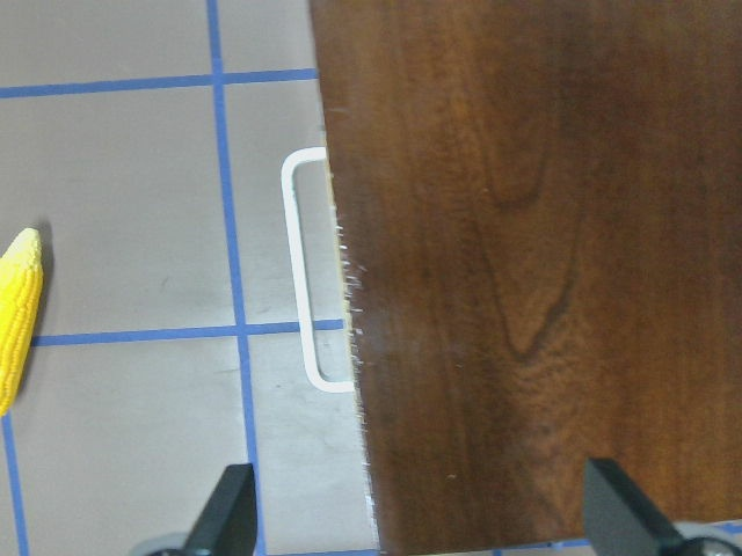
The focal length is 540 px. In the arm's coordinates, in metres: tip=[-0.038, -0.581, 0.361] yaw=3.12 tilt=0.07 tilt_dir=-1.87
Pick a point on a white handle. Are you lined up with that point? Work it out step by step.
White handle: at (313, 370)
Where the gripper would land: (392, 364)
Gap right in the picture ≈ -0.070 m
Gap up in the picture ≈ -0.049 m
Picture right, in the arm's axes = (cos(yaw), sin(yaw)) = (cos(3.12), sin(3.12)) = (-1.000, 0.022)
Picture up, in the arm's axes = (-sin(yaw), cos(yaw)) = (-0.022, -1.000)
Move = gap right · picture right + gap up · picture up = -0.070 · (-1.000, 0.022) + (-0.049) · (-0.022, -1.000) = (0.071, 0.047) m
New position = tip + move = (-0.038, -0.581) + (0.071, 0.047) = (0.033, -0.534) m
Distance to move = √(0.071² + 0.047²) = 0.085 m
Lined up (within 0.02 m)? 0.085 ≥ 0.02, so no
